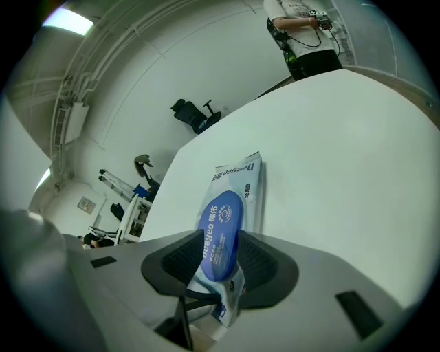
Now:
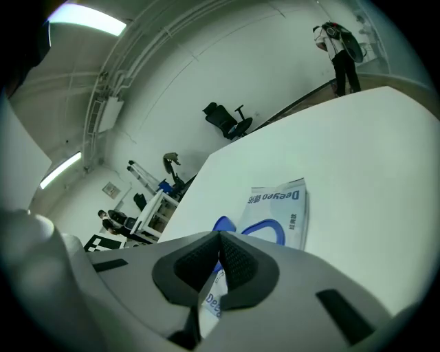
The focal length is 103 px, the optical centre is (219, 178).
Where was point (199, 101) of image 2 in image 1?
[166, 98]
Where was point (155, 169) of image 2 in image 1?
[128, 175]
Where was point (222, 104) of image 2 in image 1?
[190, 100]
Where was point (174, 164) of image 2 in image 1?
[146, 167]
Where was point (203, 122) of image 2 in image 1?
[171, 119]
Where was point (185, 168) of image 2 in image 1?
[158, 170]
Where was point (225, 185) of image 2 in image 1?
[193, 172]
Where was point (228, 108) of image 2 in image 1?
[196, 103]
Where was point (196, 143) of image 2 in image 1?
[167, 142]
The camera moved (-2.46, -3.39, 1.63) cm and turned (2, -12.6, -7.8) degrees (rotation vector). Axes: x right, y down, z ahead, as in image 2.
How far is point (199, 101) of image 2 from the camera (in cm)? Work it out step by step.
Same point in image 1: (166, 98)
Lens distortion: too large to triangulate
Depth ≈ 183.3 cm
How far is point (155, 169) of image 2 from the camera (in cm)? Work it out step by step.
Same point in image 1: (128, 175)
Lens distortion: too large to triangulate
Depth ≈ 275.4 cm
